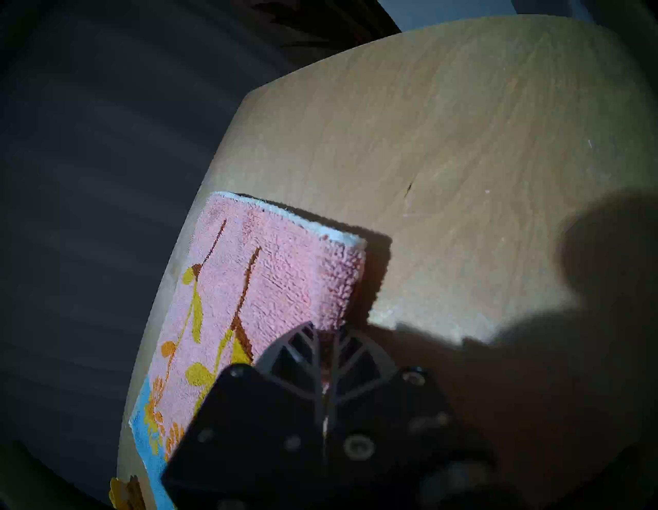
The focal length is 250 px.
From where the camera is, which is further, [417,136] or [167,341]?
[167,341]

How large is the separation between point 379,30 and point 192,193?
0.855m

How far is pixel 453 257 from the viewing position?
93 mm

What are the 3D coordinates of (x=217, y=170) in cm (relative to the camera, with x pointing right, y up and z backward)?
(-16.5, 12.6, -36.9)

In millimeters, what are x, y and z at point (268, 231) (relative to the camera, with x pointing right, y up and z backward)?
(-40, 15, -177)

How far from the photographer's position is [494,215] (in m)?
0.086

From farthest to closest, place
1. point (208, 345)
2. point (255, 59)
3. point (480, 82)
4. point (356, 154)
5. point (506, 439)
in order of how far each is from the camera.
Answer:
point (255, 59) > point (208, 345) > point (356, 154) > point (480, 82) > point (506, 439)

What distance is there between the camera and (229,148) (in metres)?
0.361

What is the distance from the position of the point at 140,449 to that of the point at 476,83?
0.504 meters

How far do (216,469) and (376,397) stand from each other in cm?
4.2

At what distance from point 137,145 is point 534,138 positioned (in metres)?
0.974

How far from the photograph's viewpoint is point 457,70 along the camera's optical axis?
114mm

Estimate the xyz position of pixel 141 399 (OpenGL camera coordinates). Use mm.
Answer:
(-262, -209, -306)

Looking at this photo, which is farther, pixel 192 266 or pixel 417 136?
pixel 192 266

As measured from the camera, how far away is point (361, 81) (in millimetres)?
171

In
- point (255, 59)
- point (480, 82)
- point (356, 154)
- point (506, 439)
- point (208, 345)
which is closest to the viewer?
point (506, 439)

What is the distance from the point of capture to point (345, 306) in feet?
0.369

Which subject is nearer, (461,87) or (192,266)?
(461,87)

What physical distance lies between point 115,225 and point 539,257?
3.434ft

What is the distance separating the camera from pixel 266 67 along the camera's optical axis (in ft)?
2.702

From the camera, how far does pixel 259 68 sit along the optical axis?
0.813 m

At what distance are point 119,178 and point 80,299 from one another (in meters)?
0.479

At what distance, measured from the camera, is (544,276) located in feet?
0.229
